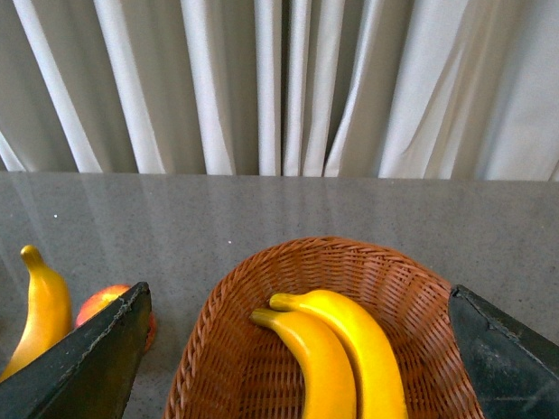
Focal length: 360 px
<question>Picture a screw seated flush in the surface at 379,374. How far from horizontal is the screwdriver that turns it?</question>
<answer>88°</answer>
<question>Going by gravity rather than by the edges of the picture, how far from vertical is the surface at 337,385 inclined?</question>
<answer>80°</answer>
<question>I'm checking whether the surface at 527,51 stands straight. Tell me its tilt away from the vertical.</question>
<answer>3°</answer>
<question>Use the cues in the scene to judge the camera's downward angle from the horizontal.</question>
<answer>33°</answer>
